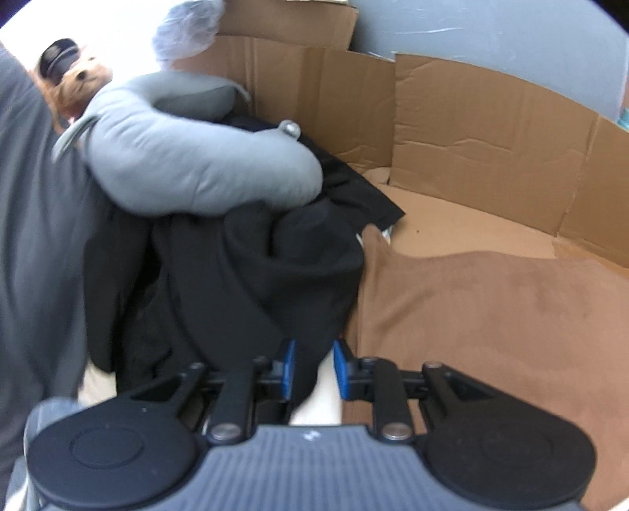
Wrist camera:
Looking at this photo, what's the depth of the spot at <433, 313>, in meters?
About 0.266m
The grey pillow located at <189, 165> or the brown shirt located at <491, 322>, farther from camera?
The brown shirt
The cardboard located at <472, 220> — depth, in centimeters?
About 39.4cm
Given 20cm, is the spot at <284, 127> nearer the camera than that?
No
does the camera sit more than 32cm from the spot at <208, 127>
No
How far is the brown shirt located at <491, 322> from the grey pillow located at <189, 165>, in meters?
About 0.322m
